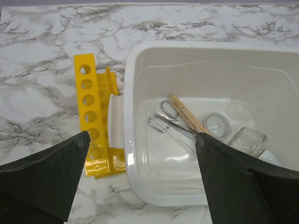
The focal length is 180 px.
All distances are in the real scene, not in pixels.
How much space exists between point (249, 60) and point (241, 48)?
1.52 inches

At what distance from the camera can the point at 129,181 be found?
0.690 ft

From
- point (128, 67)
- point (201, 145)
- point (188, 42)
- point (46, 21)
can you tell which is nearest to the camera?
point (201, 145)

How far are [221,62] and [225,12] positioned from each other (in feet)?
1.157

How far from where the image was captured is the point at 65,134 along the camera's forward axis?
39.1 cm

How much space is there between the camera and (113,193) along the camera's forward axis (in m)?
0.365

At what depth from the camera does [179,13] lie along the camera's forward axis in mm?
541

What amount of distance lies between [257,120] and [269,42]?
0.902ft

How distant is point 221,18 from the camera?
0.554m

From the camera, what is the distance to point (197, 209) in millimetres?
373

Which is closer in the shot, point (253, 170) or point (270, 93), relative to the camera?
point (253, 170)

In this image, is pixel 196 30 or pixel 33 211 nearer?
pixel 33 211

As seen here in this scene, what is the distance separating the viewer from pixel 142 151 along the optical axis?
0.397 m

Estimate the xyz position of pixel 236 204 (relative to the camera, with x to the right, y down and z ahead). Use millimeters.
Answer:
(38, 40, 80)

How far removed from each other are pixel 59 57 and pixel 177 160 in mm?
376

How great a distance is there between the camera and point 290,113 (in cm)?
34.2

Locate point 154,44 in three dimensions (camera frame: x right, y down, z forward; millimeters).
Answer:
(6, -106, 279)
